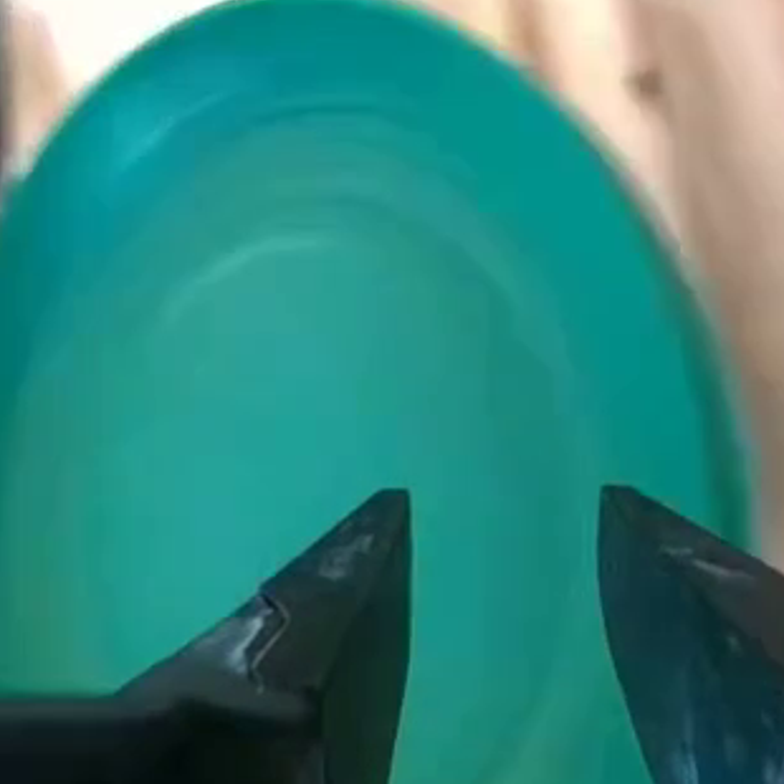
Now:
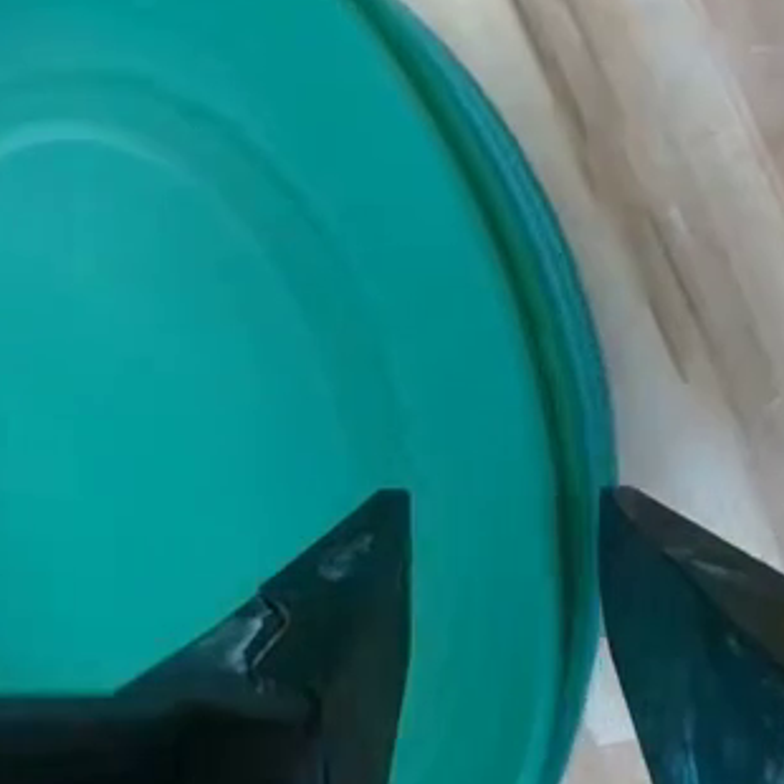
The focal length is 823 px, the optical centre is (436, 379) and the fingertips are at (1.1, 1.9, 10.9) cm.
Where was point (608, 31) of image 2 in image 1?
[765, 228]
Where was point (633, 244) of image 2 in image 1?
[763, 415]
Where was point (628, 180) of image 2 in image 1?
[763, 359]
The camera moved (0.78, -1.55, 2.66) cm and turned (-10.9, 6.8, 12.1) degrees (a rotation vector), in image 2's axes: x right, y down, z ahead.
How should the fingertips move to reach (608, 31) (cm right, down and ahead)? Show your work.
Same point in image 1: (765, 228)
Lens distortion: small, but the shift is too small to rely on once the turn is undone
Estimated depth ≈ 17.4 cm
Right of the camera = (x - centre x) × depth / focal length = (608 - 436) × 17.4 / 823 = 3.6 cm
Down from the camera = (y - centre y) × depth / focal length = (31 - 379) × 17.4 / 823 = -7.4 cm
Offset = (right, down, depth) - fingertips = (3.6, -7.4, 17.4) - (1.1, 1.9, 10.9) = (2.5, -9.3, 6.5) cm
Between the fingers? no
